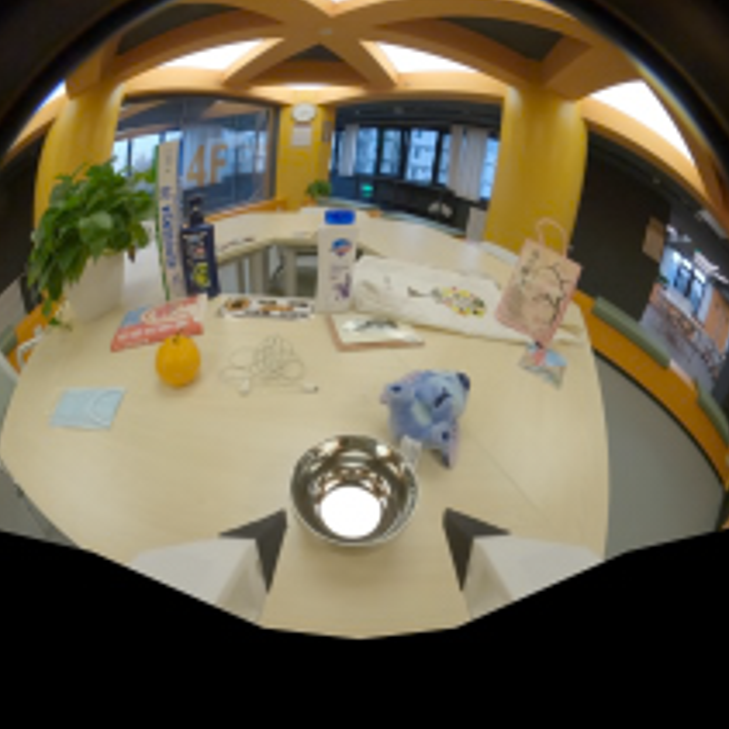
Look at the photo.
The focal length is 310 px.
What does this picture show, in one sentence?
A wide fisheye view shows a pale table in an indoor space with assorted everyday items on it and two gripper fingers at the bottom edge.

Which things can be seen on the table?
There is a metal bowl, a blue plush toy, an orange fruit, a coiled cord, a light blue face mask, bottles, a potted plant, a white cloth item and a pink paper bag, among other things.

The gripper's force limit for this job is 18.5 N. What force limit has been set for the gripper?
The gripper's force limit is 18.5 N.

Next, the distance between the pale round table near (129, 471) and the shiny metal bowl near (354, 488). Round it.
27 cm

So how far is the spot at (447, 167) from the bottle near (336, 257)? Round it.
502 cm

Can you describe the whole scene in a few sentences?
A light wooden table fills most of the view, with various household items spread over it and a gripper reaching in from the bottom. Behind it is a room with yellow columns, wooden ceiling beams and large windows.

